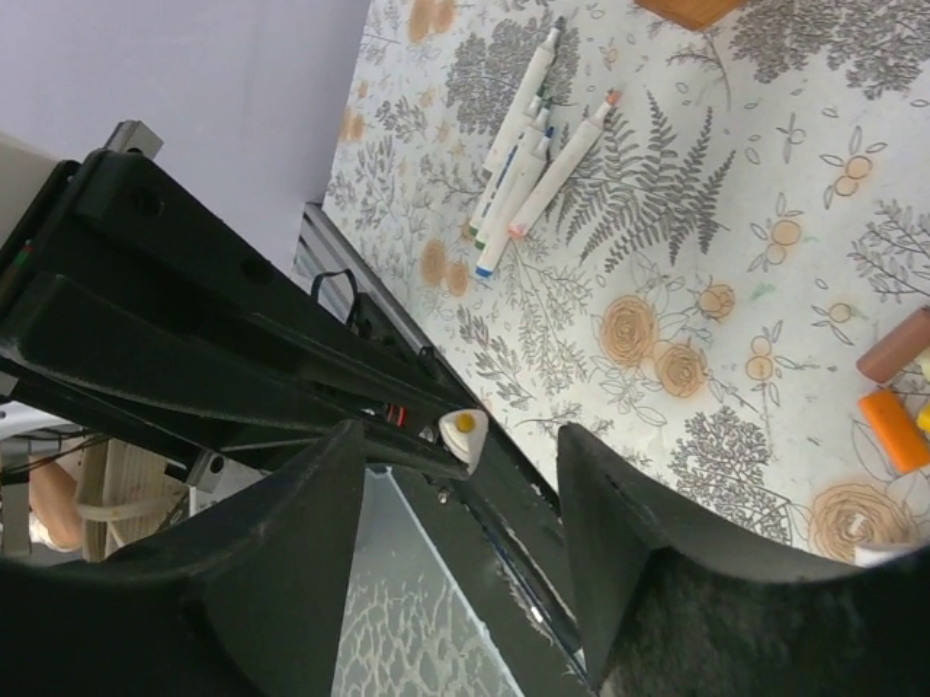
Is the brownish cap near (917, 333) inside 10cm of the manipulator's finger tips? no
